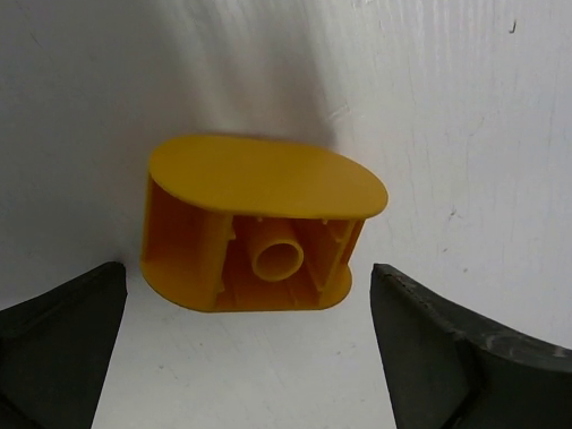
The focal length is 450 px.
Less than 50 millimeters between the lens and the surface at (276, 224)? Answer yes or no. no
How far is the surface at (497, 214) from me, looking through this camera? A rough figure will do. approximately 186 millimeters
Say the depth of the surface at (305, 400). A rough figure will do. approximately 226 millimeters
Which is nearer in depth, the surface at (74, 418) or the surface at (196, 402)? the surface at (74, 418)
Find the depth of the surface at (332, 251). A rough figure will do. approximately 114 millimeters
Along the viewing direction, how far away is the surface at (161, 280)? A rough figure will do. approximately 113 millimeters
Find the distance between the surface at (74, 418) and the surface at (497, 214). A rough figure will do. approximately 168 millimeters
